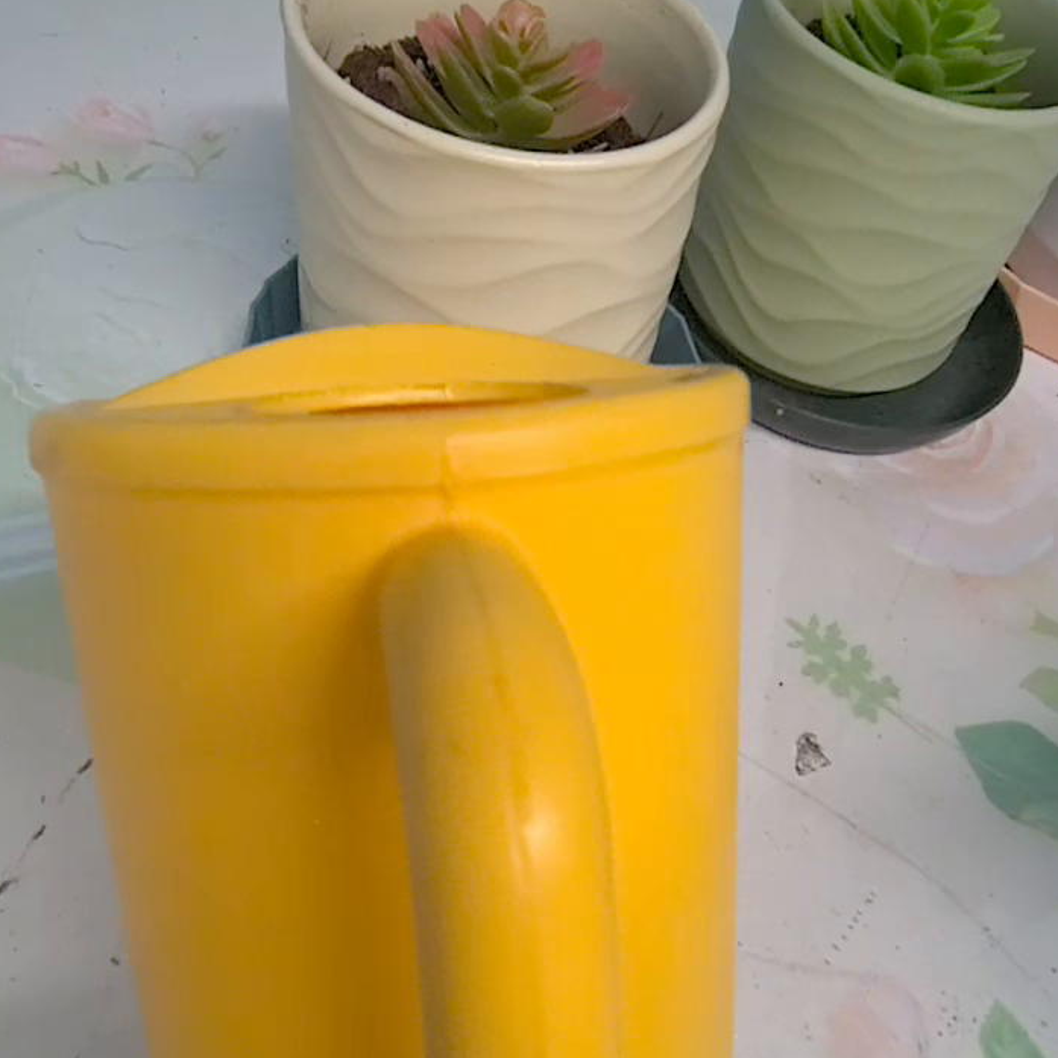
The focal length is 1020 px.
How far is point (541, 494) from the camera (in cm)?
8.7
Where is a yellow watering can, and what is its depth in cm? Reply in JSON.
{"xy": [258, 521], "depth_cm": 8.6}
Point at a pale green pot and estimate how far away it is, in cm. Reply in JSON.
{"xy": [865, 192], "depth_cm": 27.4}
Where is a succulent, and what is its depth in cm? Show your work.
Location: (522, 97)
Edges: (423, 49), (628, 103)
Size in pixels = √((628 - 423)² + (103 - 49)²) = 212 px
Real size ≈ 5.0 cm
Distance = focal length · real size / size in pixels = 1020 · 5.0 / 212 = 24.1 cm
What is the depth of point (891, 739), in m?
0.273
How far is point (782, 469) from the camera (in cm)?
31.9
